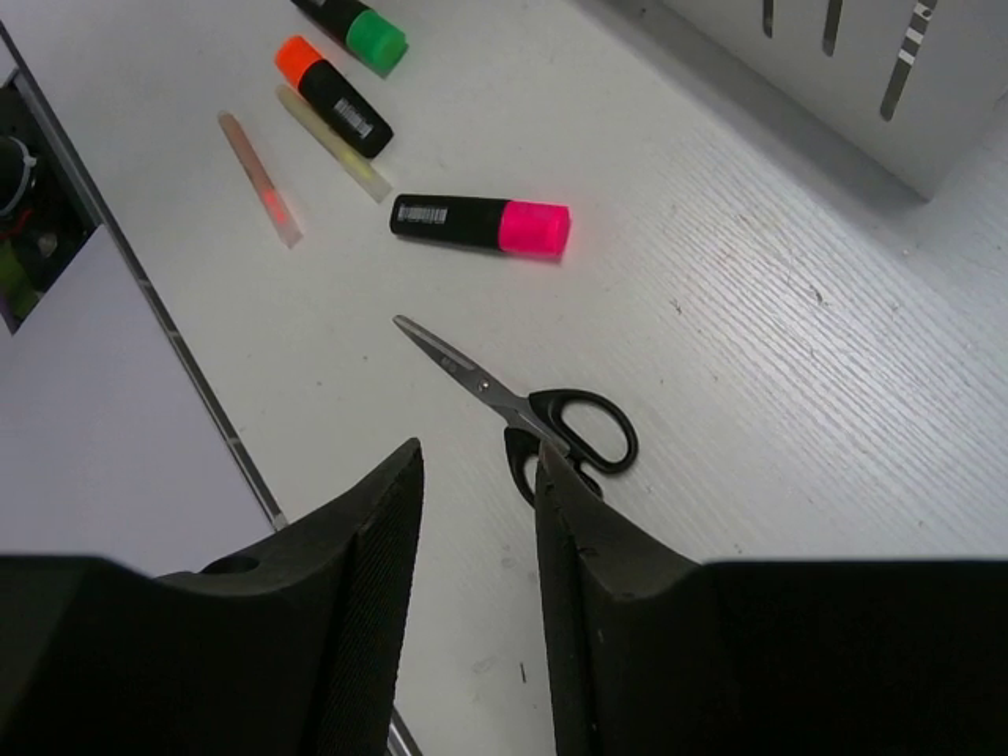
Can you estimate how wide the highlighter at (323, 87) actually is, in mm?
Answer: 26
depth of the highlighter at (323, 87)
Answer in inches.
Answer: 15.0
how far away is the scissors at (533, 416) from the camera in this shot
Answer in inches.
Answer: 12.3
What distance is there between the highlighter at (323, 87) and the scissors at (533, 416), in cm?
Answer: 24.7
